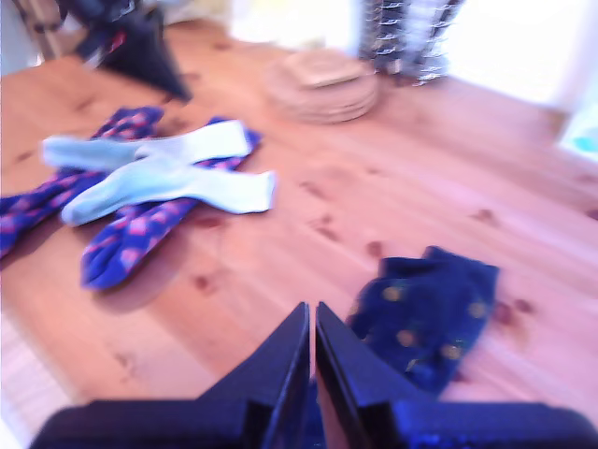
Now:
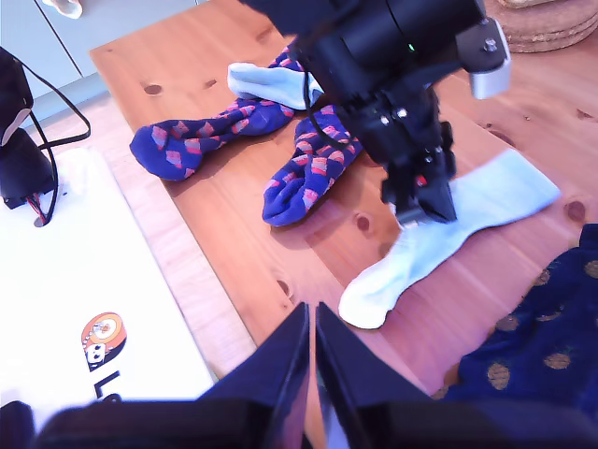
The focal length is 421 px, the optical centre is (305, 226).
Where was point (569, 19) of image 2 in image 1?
[355, 96]
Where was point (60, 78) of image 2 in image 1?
out of view
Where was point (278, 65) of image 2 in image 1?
[101, 136]
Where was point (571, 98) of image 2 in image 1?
[362, 159]
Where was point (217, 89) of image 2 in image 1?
[31, 163]
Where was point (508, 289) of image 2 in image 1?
hidden
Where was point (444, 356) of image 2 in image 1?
hidden
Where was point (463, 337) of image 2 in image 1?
hidden
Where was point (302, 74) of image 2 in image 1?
[126, 144]
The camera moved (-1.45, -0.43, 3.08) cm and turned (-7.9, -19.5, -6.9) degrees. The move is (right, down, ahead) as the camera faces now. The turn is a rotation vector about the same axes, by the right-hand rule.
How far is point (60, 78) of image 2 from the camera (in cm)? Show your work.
In image 1: out of view, so can't triangulate
Depth by eye ≈ 202.2 cm
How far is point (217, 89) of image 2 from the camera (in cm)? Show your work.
In image 1: (31, 163)
Lens distortion: small
Without the rotation = (31, 163) rotated by (7.9, 19.5, 6.9) degrees = (209, 93)
Disparity in x = 209 − 217 = -8 px, too small to triangulate
Depth by eye ≈ 58.4 cm
